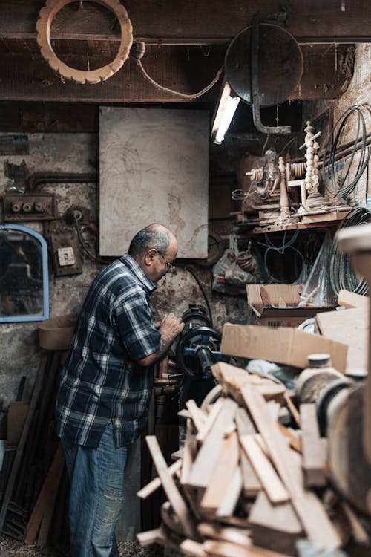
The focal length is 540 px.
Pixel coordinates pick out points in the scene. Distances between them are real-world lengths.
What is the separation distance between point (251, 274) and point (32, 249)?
1959mm

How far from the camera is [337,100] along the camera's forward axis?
150 inches

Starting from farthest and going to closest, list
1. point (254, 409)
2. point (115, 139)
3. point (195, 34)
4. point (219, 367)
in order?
point (115, 139) > point (195, 34) > point (219, 367) > point (254, 409)

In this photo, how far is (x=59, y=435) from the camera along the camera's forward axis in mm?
3109

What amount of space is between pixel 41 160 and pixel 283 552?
421 centimetres

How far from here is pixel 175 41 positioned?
2.74m

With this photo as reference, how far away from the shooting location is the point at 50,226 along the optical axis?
481 centimetres

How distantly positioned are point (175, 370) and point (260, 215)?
1404 millimetres

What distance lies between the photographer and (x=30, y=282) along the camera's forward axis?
478 cm

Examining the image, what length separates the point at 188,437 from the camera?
1.91 metres

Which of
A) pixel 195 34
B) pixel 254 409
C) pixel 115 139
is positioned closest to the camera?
pixel 254 409

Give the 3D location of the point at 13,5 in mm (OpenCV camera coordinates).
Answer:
(-822, -1305, 2582)

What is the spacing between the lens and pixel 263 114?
4.77 m

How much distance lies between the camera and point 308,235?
14.4ft

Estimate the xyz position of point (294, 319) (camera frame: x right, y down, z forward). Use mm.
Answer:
(633, 240, 3143)

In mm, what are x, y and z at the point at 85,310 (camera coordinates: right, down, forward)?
(-579, 183, 3129)

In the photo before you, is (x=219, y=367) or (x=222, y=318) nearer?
(x=219, y=367)

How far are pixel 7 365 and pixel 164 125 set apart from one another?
8.34 feet

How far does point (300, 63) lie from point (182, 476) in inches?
84.0

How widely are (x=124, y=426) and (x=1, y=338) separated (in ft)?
7.18

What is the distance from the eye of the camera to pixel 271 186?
4.05 m

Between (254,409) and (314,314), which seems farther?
(314,314)
